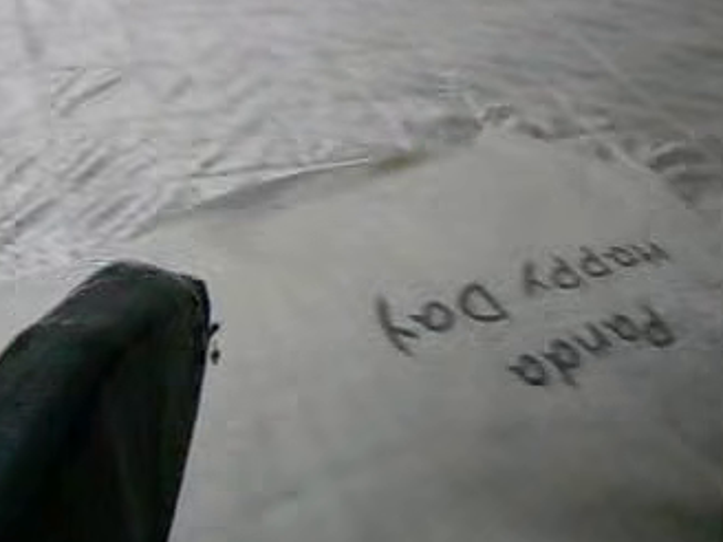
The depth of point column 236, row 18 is 910 millimetres.
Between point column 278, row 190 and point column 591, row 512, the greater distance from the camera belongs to point column 278, row 190.
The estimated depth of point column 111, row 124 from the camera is 750 millimetres.
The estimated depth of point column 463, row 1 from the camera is 983 millimetres.
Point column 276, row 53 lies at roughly 861 millimetres from the camera.
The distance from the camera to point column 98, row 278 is 93 millimetres.
